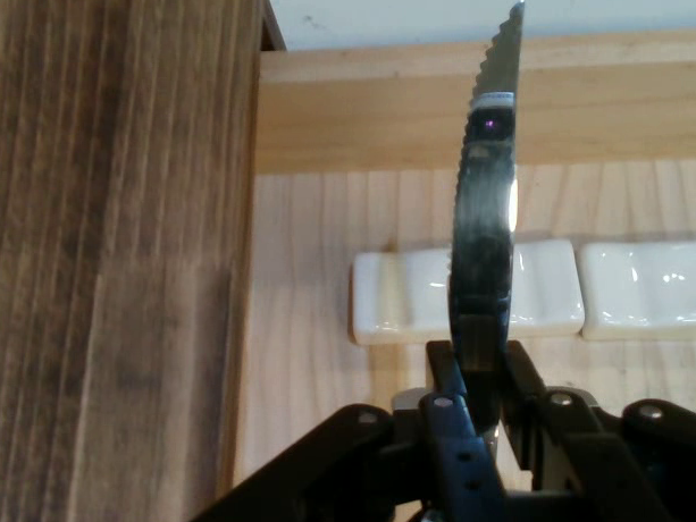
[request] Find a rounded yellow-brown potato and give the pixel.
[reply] can't see any rounded yellow-brown potato
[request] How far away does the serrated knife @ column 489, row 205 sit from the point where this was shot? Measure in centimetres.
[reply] 15.4 cm
